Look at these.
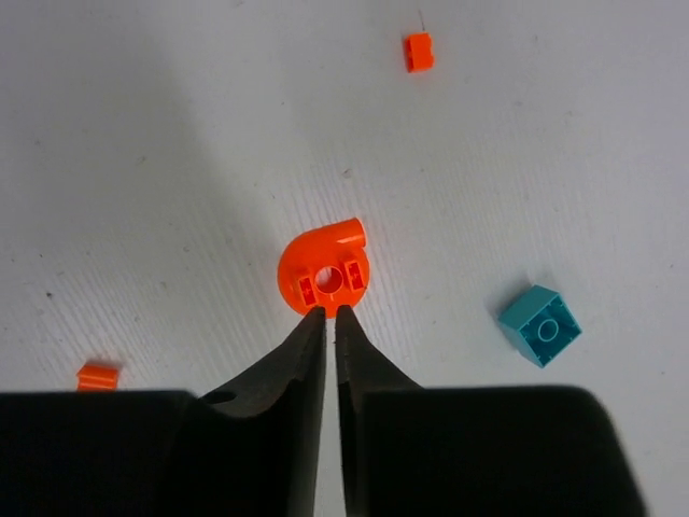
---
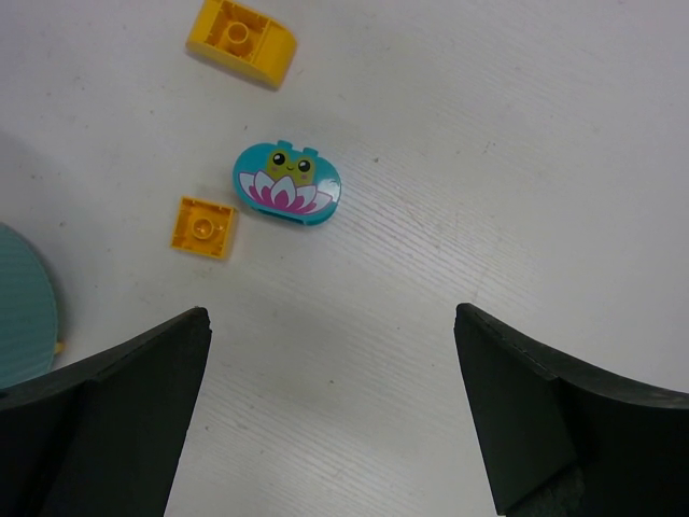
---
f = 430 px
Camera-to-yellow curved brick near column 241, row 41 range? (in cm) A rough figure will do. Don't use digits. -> twenty-five centimetres
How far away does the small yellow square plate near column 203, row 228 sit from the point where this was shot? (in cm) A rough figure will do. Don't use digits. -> twenty-six centimetres
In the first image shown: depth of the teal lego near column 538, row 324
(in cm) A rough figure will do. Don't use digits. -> twenty-three centimetres
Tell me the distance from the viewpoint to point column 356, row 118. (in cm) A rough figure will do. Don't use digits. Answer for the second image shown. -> twenty-eight centimetres
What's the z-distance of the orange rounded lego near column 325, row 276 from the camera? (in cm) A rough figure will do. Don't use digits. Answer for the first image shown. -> twenty-one centimetres
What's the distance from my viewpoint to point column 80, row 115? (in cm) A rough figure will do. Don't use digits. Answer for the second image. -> twenty-seven centimetres
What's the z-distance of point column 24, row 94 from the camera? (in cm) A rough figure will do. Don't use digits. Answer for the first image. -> seventeen centimetres
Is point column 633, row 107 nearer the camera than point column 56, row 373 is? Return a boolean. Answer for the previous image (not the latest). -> false
